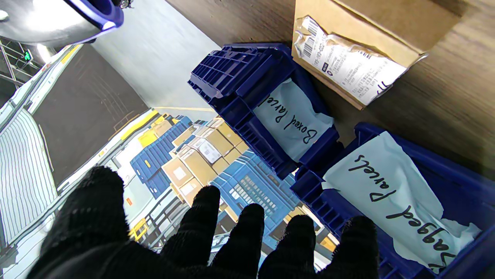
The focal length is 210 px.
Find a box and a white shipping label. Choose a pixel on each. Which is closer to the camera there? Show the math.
Box: at (389, 30), depth: about 13.6 cm
White shipping label: at (365, 73), depth: about 18.2 cm
Comparison: 13.6 < 18.2
Answer: box
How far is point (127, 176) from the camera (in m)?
0.635
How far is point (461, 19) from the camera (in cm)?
12.7
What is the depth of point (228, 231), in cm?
50.7
